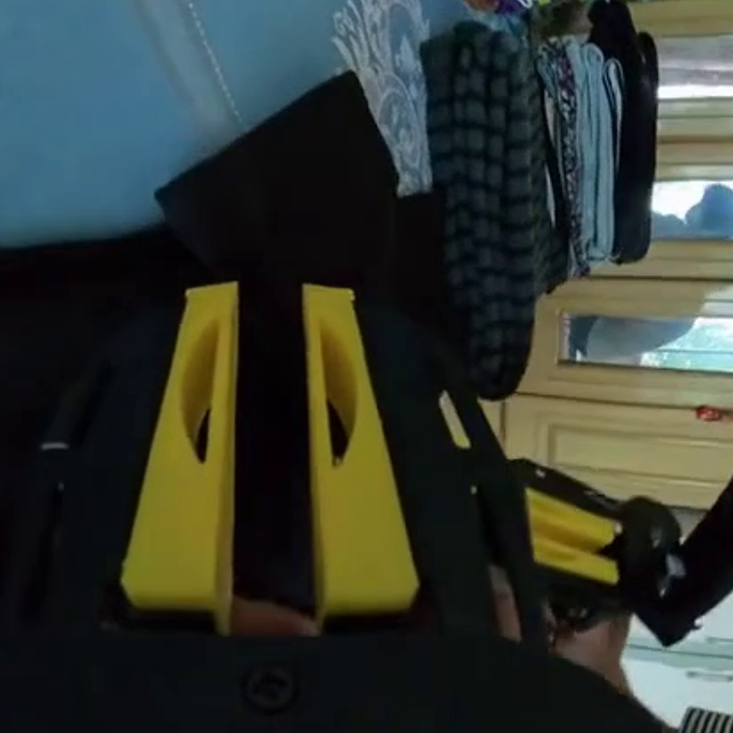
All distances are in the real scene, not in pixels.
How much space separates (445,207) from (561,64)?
0.582 metres

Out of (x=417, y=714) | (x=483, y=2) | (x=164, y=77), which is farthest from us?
(x=483, y=2)

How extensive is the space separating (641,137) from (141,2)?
938mm

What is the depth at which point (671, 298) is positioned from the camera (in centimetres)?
151.1

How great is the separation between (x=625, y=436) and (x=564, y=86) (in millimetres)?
1306

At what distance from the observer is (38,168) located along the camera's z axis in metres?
0.168

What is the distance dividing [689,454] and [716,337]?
42.7 centimetres

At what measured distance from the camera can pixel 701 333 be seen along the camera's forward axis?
1.497 m

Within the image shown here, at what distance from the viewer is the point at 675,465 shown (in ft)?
5.458

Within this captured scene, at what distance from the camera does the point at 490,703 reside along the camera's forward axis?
0.053 meters

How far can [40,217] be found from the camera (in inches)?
6.80

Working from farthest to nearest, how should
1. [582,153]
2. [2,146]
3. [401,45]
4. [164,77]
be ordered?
[582,153], [401,45], [164,77], [2,146]

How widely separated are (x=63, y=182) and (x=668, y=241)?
1.726m

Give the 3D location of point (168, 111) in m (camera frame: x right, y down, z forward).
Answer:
(-0.102, -0.136, 0.228)

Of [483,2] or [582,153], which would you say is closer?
[483,2]

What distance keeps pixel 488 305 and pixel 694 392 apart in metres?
1.395

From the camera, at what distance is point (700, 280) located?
1442mm

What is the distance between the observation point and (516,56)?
461mm

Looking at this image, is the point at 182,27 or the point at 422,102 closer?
the point at 182,27

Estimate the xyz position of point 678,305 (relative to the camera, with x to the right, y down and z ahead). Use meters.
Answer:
(1.045, -0.175, 1.506)

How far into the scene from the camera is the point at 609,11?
31.47 inches

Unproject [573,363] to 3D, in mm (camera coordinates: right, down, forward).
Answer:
(757, 1, 1768)

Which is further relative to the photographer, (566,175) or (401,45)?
(566,175)
